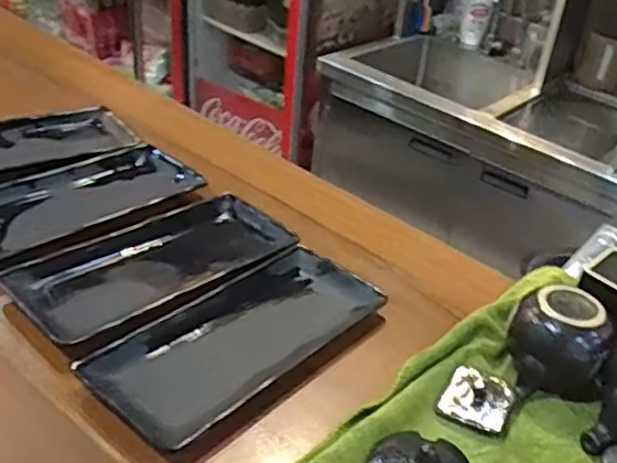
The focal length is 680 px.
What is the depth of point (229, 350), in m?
0.467
